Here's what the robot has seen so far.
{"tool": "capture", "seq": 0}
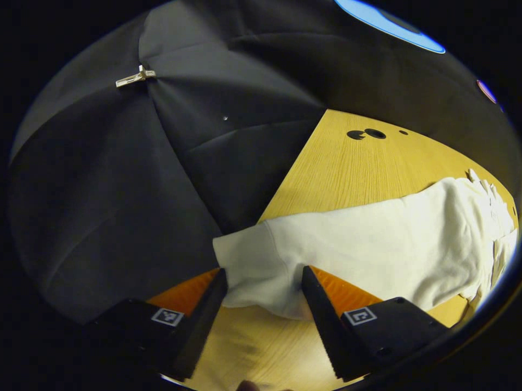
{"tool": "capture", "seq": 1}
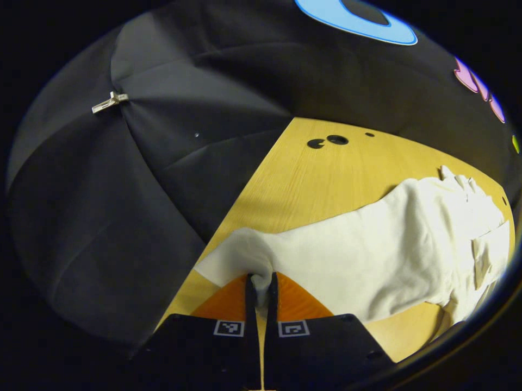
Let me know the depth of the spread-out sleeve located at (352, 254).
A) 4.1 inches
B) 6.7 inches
B) 6.7 inches
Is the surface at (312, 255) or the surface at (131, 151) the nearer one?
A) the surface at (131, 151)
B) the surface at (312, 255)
B) the surface at (312, 255)
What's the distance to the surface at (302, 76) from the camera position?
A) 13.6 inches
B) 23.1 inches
A) 13.6 inches
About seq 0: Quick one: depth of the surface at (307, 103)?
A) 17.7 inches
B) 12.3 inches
A) 17.7 inches
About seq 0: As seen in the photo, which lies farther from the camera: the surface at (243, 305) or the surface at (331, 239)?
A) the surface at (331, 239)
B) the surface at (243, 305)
A) the surface at (331, 239)
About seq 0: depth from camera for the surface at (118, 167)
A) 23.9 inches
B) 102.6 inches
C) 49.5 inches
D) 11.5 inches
D) 11.5 inches
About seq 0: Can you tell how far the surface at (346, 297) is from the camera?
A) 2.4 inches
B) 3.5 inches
B) 3.5 inches
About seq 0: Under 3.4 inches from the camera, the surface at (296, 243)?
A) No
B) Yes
A) No
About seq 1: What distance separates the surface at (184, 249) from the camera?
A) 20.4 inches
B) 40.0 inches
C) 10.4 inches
A) 20.4 inches
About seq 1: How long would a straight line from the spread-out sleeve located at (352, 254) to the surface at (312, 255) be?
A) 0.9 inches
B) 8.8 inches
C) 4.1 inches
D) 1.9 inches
D) 1.9 inches
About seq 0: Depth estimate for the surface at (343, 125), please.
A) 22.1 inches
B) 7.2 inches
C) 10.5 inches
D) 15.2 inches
D) 15.2 inches
